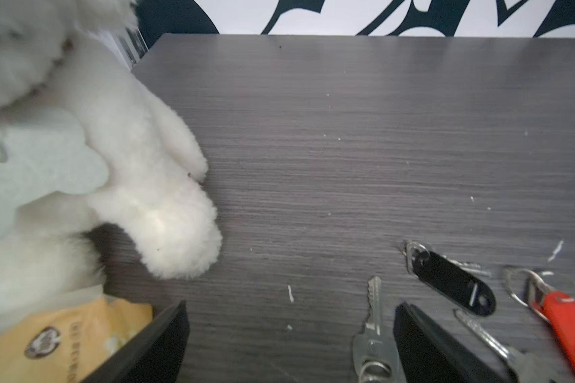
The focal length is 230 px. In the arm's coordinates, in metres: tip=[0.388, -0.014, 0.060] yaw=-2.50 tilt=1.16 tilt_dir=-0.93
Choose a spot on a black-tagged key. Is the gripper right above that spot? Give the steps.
Black-tagged key: at (454, 287)
Going straight down, the gripper lands at: (287, 339)
Gap right in the image ≈ 0.105 m
Gap up in the image ≈ 0.024 m
Image right, in the arm's axes = (cos(yaw), sin(yaw)) = (cos(-2.50), sin(-2.50)) = (-0.801, -0.598)
Image up, in the arm's axes = (-sin(yaw), cos(yaw)) = (0.598, -0.801)
Move = gap right × image right + gap up × image up = 0.105 × (-0.801, -0.598) + 0.024 × (0.598, -0.801) = (-0.070, -0.082) m
Goal = tip + move = (0.388, -0.014) + (-0.070, -0.082) = (0.318, -0.096) m
Length of the move = √((-0.070)² + (-0.082)²) = 0.108 m
Lined up (within 0.02 m)? 0.108 ≥ 0.02, so no
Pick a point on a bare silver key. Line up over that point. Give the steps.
Bare silver key: at (374, 332)
Going straight down, the gripper lands at: (287, 339)
Gap right in the image ≈ 0.050 m
Gap up in the image ≈ 0.001 m
Image right, in the arm's axes = (cos(yaw), sin(yaw)) = (cos(-2.50), sin(-2.50)) = (-0.801, -0.598)
Image up, in the arm's axes = (-sin(yaw), cos(yaw)) = (0.598, -0.801)
Move = gap right × image right + gap up × image up = 0.050 × (-0.801, -0.598) + 0.001 × (0.598, -0.801) = (-0.039, -0.031) m
Goal = tip + move = (0.388, -0.014) + (-0.039, -0.031) = (0.349, -0.045) m
Length of the move = √((-0.039)² + (-0.031)²) = 0.050 m
Lined up to begin with (within 0.02 m)? 0.050 ≥ 0.02, so no
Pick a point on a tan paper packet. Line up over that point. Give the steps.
Tan paper packet: at (45, 350)
Going straight down, the gripper lands at: (287, 339)
Gap right in the image ≈ -0.099 m
Gap up in the image ≈ -0.010 m
Image right, in the arm's axes = (cos(yaw), sin(yaw)) = (cos(-2.50), sin(-2.50)) = (-0.801, -0.598)
Image up, in the arm's axes = (-sin(yaw), cos(yaw)) = (0.598, -0.801)
Move = gap right × image right + gap up × image up = -0.099 × (-0.801, -0.598) + (-0.010) × (0.598, -0.801) = (0.073, 0.067) m
Goal = tip + move = (0.388, -0.014) + (0.073, 0.067) = (0.461, 0.053) m
Length of the move = √(0.073² + 0.067²) = 0.099 m
Lined up to begin with (within 0.02 m)? 0.099 ≥ 0.02, so no
